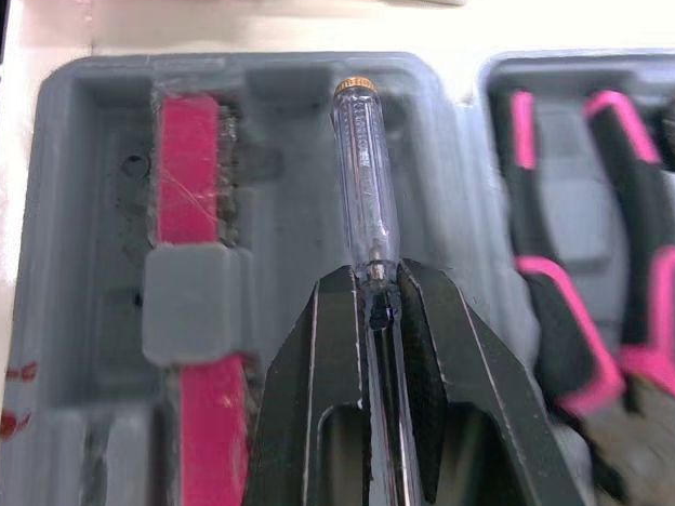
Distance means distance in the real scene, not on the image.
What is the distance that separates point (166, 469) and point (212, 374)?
26 mm

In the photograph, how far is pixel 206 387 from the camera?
0.10 metres

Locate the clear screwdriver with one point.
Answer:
(364,171)

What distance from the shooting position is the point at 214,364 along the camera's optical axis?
0.346 ft

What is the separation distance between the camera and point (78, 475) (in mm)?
103

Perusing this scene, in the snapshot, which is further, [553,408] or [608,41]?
[608,41]

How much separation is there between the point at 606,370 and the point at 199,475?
10.6 centimetres

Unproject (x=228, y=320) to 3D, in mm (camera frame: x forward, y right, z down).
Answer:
(108, -27, 17)

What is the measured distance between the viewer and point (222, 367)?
0.346 feet

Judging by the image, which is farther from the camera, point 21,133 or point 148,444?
point 21,133

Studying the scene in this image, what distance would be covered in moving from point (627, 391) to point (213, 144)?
0.13 metres

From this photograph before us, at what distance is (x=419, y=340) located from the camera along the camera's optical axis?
6.8 centimetres

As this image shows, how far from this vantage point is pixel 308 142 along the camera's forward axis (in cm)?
12.9

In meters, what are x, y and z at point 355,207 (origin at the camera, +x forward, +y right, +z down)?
(0.102, 0.004, -0.011)

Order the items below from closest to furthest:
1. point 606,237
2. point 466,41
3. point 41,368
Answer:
point 41,368
point 606,237
point 466,41

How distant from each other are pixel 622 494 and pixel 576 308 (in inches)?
1.88

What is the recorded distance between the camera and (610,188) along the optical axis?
12.9 centimetres

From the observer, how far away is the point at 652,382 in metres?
0.11
